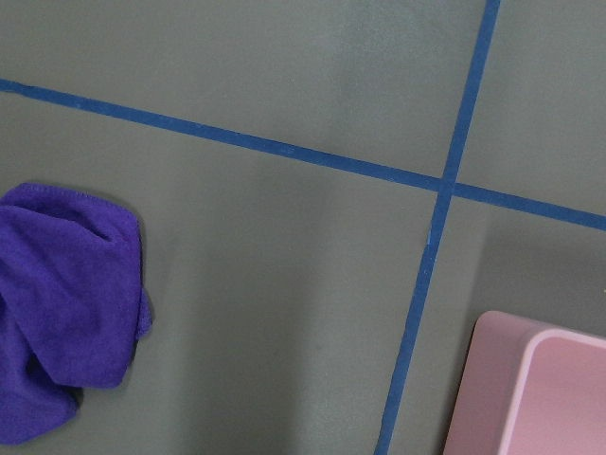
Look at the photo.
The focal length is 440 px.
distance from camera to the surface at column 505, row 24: 31.7 cm
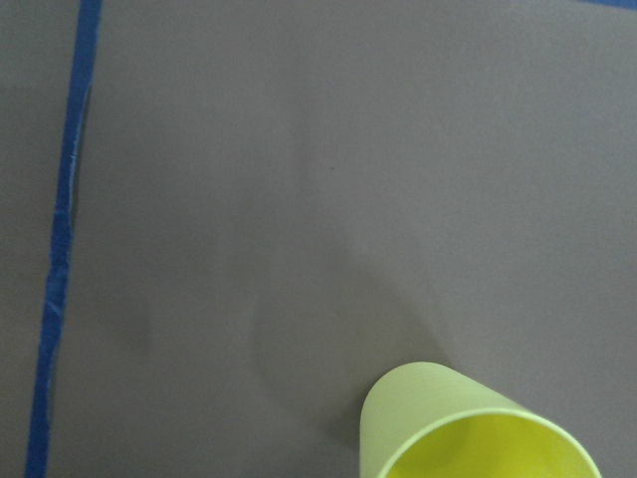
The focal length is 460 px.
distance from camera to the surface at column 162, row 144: 21.2 cm
